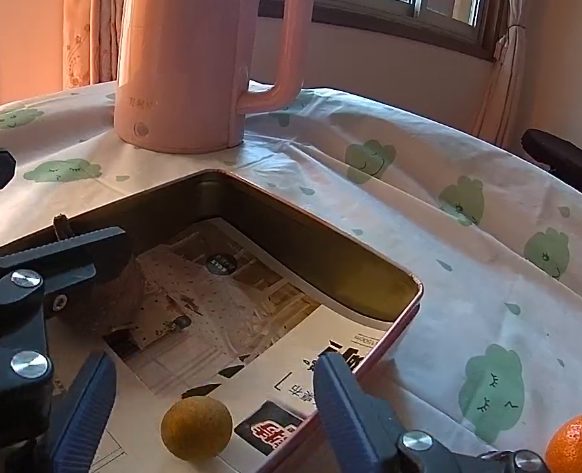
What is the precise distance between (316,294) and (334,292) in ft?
0.04

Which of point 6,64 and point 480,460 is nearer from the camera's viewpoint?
point 480,460

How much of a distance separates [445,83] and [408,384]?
1916 millimetres

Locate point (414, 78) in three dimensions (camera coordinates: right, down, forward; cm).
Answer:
(56.3, -68.5, 163.5)

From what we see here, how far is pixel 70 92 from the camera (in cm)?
41.0

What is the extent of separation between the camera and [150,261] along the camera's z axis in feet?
0.76

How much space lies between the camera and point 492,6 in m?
1.75

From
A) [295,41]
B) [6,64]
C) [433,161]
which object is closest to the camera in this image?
[295,41]

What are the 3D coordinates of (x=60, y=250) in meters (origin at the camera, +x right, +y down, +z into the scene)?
(-0.061, 0.003, 0.096)

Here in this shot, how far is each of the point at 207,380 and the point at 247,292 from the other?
2.49 inches

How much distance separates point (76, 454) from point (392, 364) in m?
0.17

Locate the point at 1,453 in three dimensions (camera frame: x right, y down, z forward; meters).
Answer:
(-0.055, 0.043, 0.056)

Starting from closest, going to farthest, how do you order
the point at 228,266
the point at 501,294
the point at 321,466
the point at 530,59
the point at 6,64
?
the point at 321,466 < the point at 228,266 < the point at 501,294 < the point at 6,64 < the point at 530,59

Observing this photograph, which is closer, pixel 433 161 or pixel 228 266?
pixel 228 266

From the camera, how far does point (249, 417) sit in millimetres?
160

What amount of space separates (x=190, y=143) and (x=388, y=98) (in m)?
1.42

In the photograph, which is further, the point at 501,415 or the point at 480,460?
the point at 501,415

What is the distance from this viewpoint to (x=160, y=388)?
0.16 meters

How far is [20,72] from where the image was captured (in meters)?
0.78

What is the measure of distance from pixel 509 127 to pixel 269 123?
209.0 cm

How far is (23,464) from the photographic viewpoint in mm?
56

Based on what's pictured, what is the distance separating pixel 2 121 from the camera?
1.051ft

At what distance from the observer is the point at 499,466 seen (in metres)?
0.07
